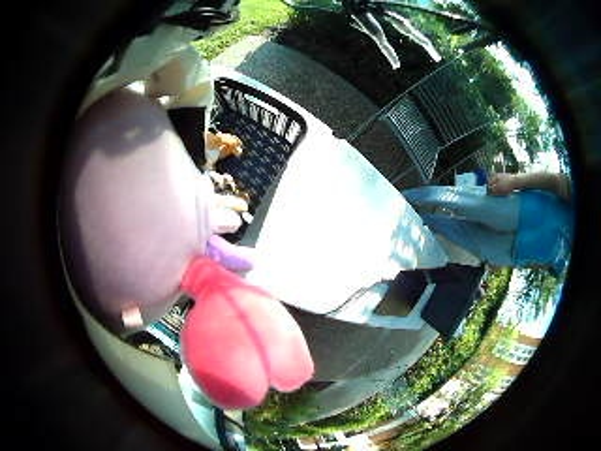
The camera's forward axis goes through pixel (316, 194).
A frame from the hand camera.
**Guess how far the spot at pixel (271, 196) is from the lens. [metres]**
0.285 m

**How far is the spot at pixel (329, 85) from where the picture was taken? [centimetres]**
99.2 cm

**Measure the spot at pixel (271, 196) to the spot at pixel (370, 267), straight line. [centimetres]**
46.8 cm

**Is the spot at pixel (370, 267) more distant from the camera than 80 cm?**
No

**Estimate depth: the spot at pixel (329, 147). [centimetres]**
45.5 cm

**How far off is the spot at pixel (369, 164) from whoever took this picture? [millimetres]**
504 mm

